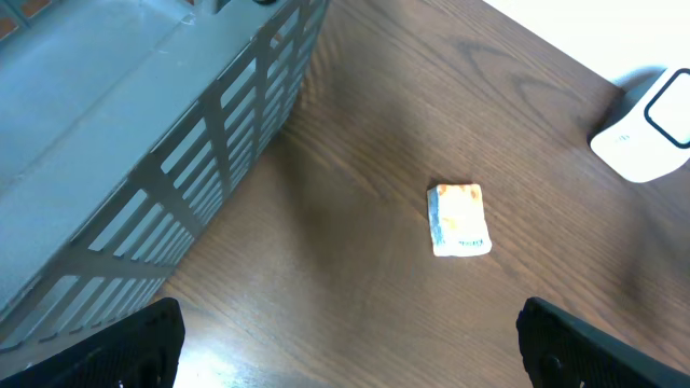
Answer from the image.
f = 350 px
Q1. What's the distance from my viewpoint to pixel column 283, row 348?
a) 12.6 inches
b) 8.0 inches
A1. a

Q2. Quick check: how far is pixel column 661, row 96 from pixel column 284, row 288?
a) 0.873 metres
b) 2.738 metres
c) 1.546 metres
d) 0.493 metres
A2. d

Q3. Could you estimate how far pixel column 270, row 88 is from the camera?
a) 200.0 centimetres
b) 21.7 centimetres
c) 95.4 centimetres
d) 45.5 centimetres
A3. b

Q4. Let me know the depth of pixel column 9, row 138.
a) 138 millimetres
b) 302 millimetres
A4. b

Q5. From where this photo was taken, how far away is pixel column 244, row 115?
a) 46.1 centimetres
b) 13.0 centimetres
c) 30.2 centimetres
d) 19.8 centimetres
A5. d

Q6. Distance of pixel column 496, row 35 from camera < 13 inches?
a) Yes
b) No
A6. b

